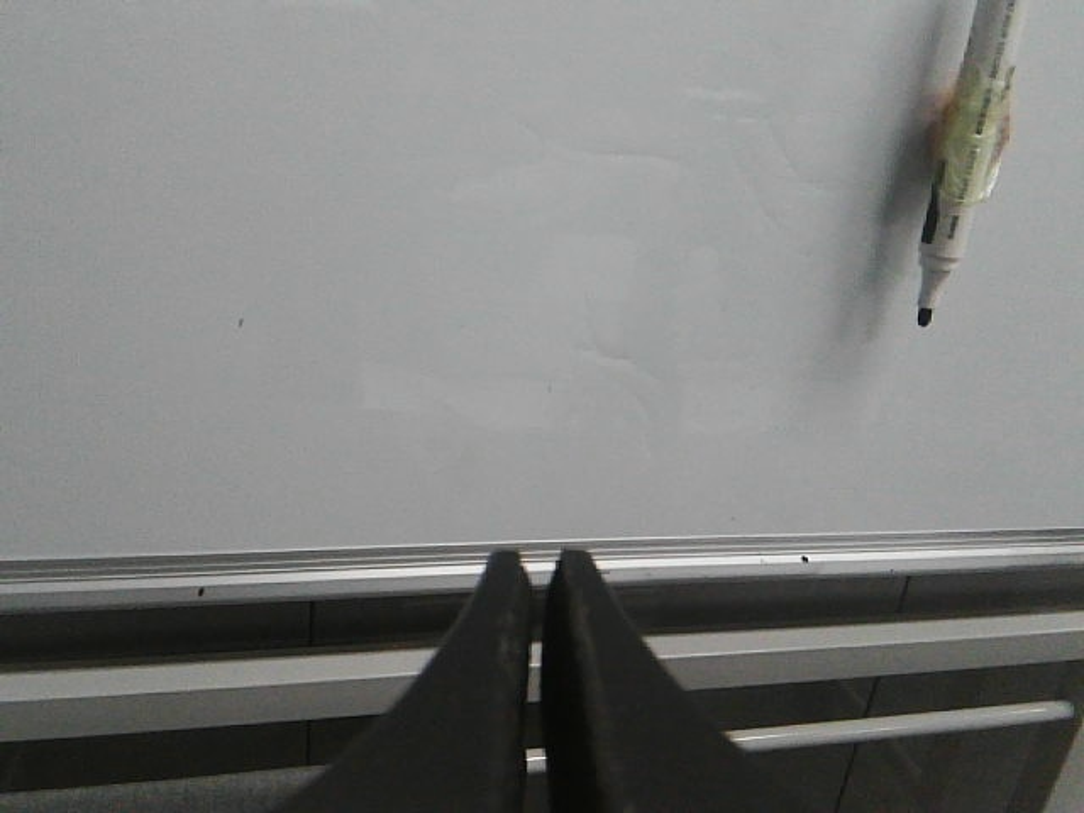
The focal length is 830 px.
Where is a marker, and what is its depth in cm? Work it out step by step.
Pixel: (973, 139)
Edges: (937, 157), (999, 168)
Apparent span = √((999 − 937)² + (168 − 157)²) = 63 px
Real span ≈ 2.2 cm
Distance from the camera = focal length × real span ÷ apparent span = 830 × 2.2 ÷ 63 = 29.0 cm
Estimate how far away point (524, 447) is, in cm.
30.5
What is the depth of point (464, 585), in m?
0.321
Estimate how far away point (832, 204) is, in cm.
29.4
